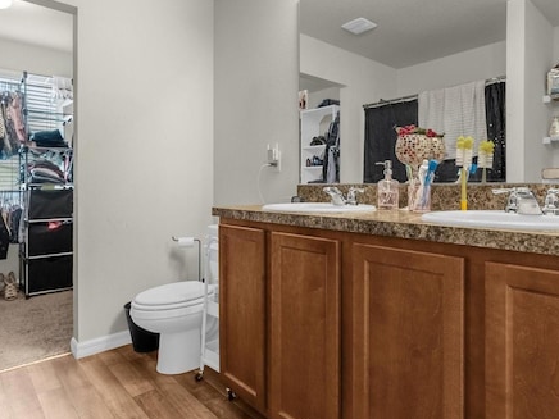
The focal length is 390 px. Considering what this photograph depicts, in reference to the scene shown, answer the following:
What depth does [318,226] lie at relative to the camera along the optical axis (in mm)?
1284

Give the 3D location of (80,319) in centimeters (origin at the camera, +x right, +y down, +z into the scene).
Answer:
(-120, 66, 245)

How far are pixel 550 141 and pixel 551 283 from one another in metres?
0.76

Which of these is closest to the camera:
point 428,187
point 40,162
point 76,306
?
point 428,187

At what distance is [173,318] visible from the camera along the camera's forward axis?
6.89 feet

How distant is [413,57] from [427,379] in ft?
4.40

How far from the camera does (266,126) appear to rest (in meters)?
2.50

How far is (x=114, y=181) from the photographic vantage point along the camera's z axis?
255 cm

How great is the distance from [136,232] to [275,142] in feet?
3.67

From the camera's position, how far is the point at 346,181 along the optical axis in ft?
6.65

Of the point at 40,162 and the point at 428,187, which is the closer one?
the point at 428,187

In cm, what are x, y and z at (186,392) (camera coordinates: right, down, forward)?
(-46, 91, 201)

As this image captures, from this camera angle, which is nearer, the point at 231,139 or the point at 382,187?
the point at 382,187

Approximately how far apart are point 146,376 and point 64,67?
3501 mm

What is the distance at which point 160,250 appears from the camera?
2804mm

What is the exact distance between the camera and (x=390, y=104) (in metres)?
1.78

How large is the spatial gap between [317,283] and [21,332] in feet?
8.28

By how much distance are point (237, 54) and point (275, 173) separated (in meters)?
0.93

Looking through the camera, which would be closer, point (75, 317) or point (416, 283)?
point (416, 283)

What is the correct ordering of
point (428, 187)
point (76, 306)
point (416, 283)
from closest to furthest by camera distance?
point (416, 283)
point (428, 187)
point (76, 306)

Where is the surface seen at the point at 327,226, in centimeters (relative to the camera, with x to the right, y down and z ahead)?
(16, 5, 125)

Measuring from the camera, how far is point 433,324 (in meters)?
0.97

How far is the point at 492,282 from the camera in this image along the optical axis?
33.5 inches
